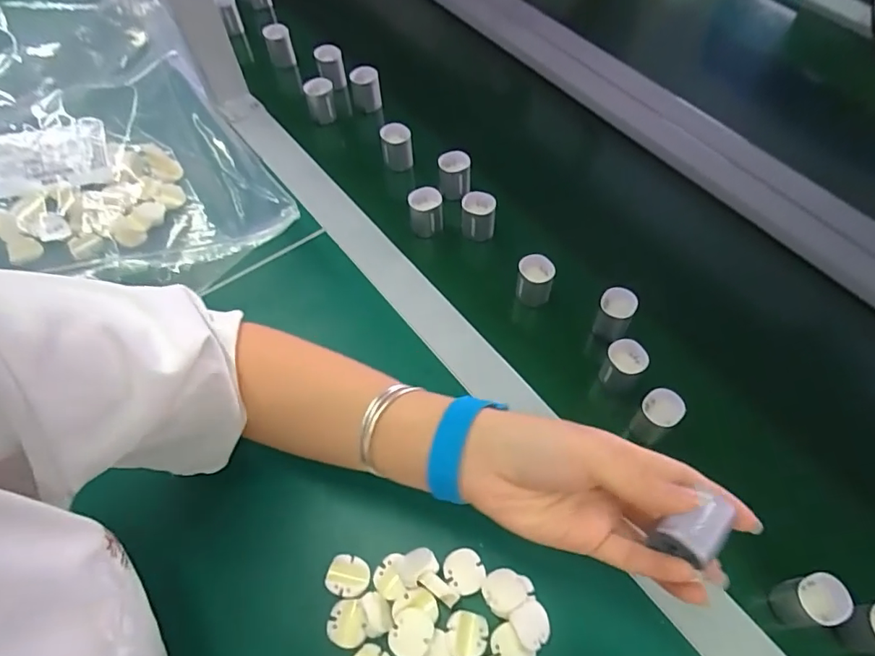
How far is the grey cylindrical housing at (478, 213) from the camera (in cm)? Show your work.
Endpoints: (477, 190), (477, 241)
Real size: about 4.8 cm
Apparent size = 241 - 190 = 51 px
Focal length: about 510 px
Depth = focal length * real size / apparent size = 510 * 4.8 / 51 = 48.0 cm
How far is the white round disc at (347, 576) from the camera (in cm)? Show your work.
Endpoints: (325, 576), (371, 576)
Real size: about 3.0 cm
Apparent size = 371 - 325 = 46 px
Depth = focal length * real size / apparent size = 510 * 3.0 / 46 = 33.3 cm
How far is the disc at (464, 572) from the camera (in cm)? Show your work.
Endpoints: (463, 548), (463, 596)
Real size: about 3.1 cm
Apparent size = 596 - 548 = 48 px
Depth = focal length * real size / apparent size = 510 * 3.1 / 48 = 32.9 cm
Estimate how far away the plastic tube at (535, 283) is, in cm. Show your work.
Endpoints: (535, 253), (535, 307)
Real size: about 4.7 cm
Apparent size = 307 - 253 = 54 px
Depth = focal length * real size / apparent size = 510 * 4.7 / 54 = 44.4 cm
